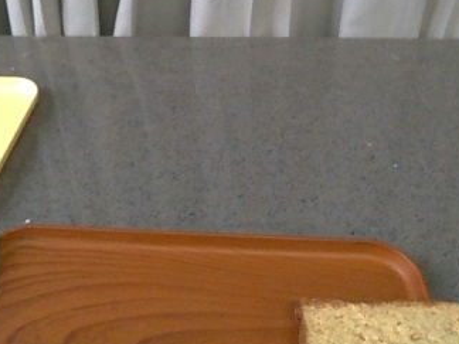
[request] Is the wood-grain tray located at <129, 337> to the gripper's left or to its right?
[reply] left
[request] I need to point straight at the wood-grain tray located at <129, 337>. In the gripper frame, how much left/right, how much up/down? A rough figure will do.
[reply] 4 centimeters left, 23 centimeters down
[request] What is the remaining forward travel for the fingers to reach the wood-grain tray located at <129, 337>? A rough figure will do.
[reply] approx. 16 centimeters
